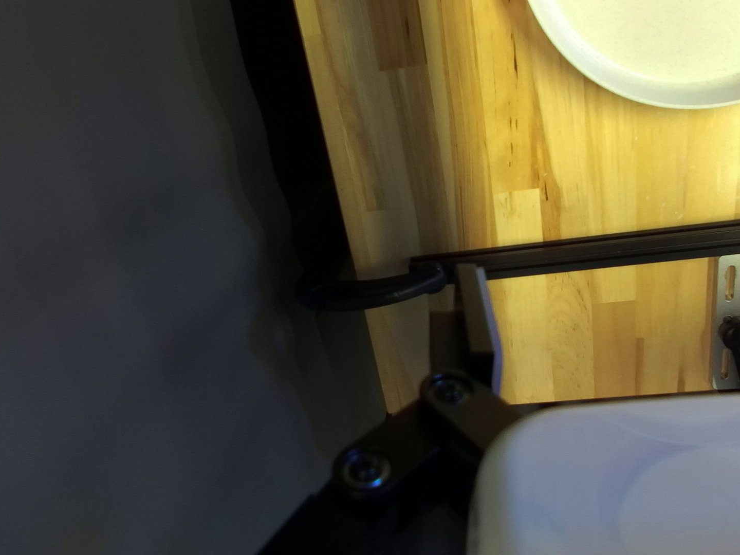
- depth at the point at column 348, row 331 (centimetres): 61.2
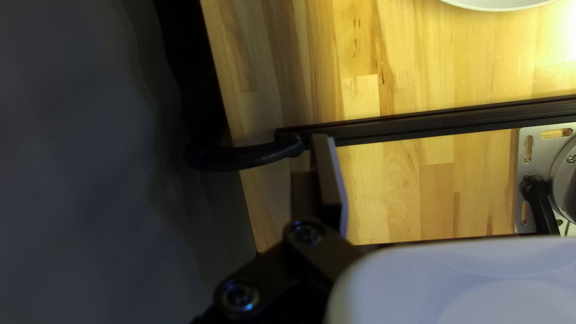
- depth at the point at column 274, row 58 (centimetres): 40.7
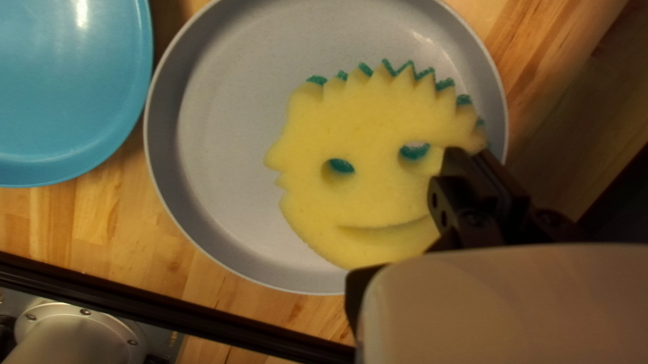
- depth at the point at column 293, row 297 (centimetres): 35.0
